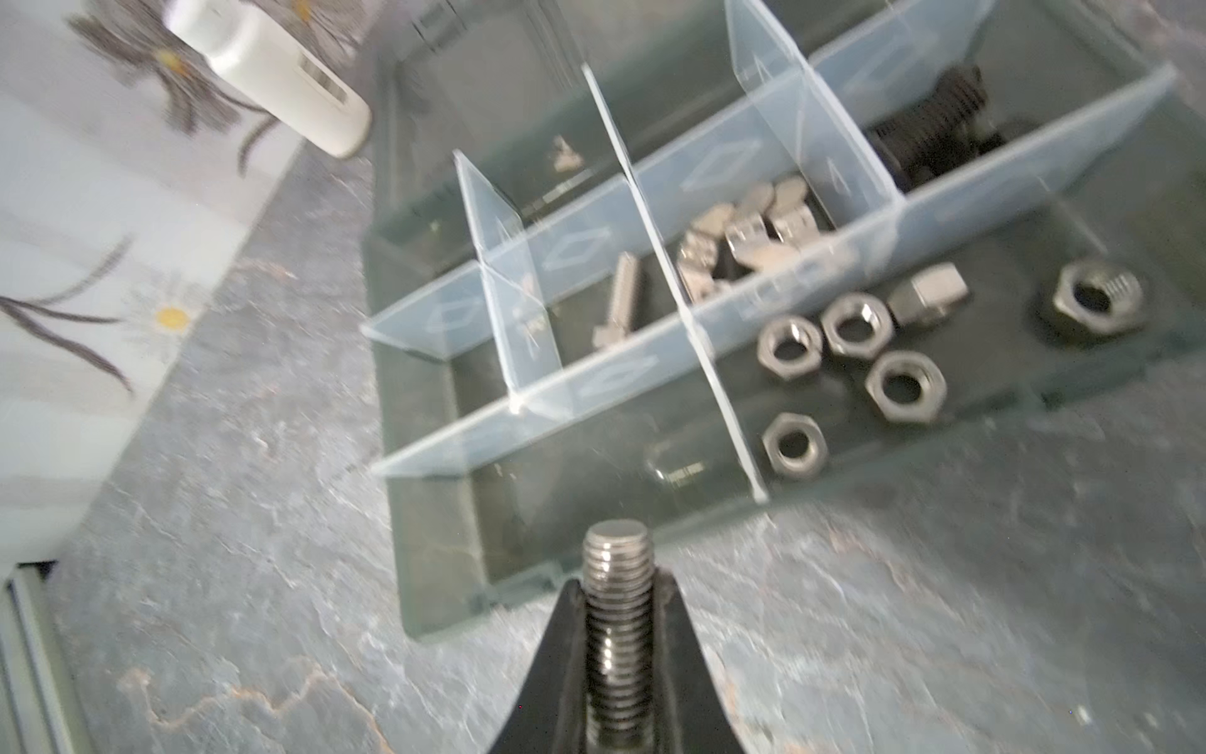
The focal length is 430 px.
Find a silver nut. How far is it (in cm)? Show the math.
Location: (906, 370)
Opposite edges: (904, 422), (907, 351)
Size in the image = √((907 − 904)² + (422 − 351)²) = 71 px
Real size ≈ 2.5 cm
Distance from the camera = focal length × real size ÷ size in the image = 430 × 2.5 ÷ 71 = 15.1 cm
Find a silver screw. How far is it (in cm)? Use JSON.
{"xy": [617, 545], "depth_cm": 8.7}
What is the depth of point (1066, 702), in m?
0.134
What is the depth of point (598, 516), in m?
0.201
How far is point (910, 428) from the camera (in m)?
0.161
